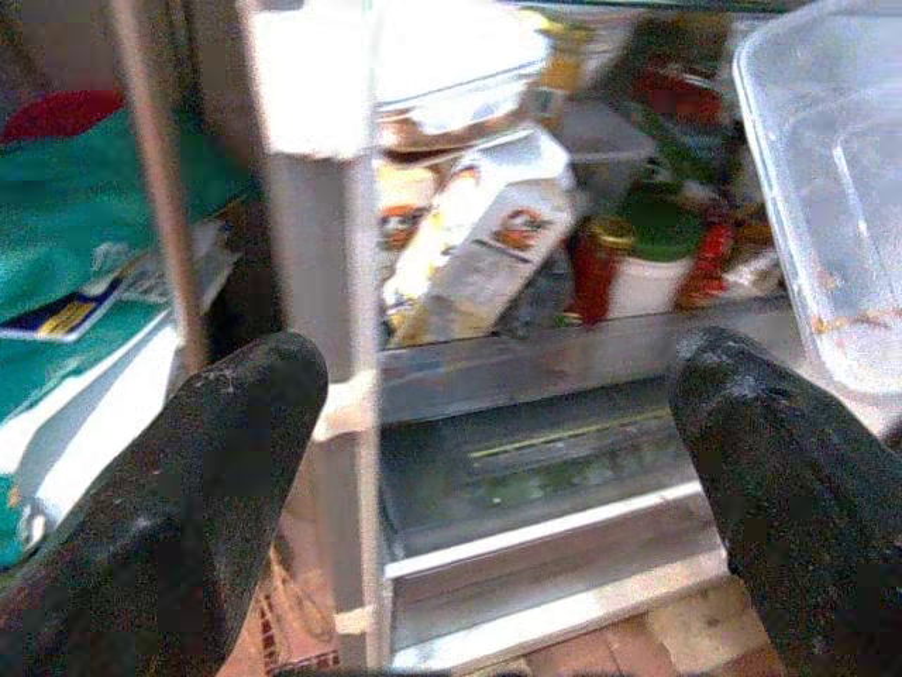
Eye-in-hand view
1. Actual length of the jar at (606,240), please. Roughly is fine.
My estimate is 3 in.
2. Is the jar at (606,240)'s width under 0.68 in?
No
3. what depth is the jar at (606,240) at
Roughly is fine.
Around 17 in.
